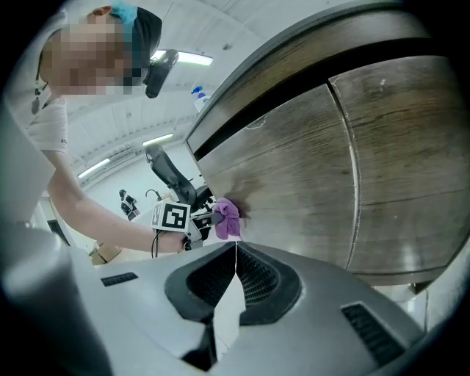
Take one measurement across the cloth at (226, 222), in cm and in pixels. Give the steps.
Physical size ~ 12.9 cm
Edges: (223, 197), (229, 236)
Size in pixels = sqrt((229 - 223)**2 + (236 - 197)**2) = 39 px
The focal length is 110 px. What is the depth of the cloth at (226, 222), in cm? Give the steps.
Depth = focal length * physical size / size in pixels = 110 * 12.9 / 39 = 36.4 cm
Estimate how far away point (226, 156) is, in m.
0.27
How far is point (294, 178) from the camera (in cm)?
18.8
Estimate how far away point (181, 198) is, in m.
1.11
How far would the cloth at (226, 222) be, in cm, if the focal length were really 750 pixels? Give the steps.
Depth = focal length * physical size / size in pixels = 750 * 12.9 / 39 = 248.1 cm
